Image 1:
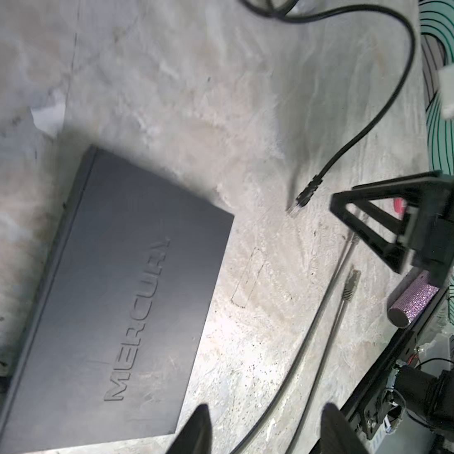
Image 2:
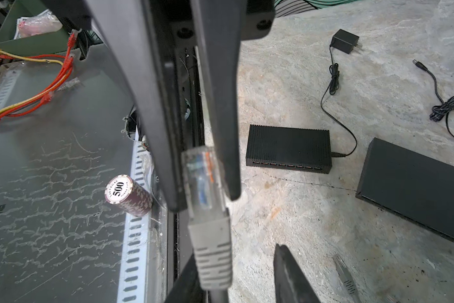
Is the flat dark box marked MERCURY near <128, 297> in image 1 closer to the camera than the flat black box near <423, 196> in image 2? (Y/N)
Y
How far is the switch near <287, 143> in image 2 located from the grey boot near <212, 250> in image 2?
32.0 cm
